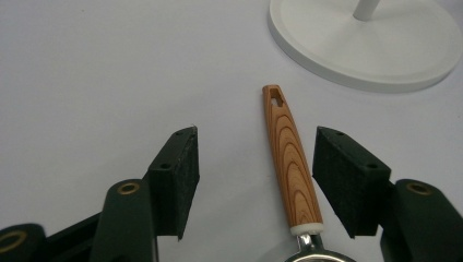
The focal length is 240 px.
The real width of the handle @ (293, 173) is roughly 0.020 metres.
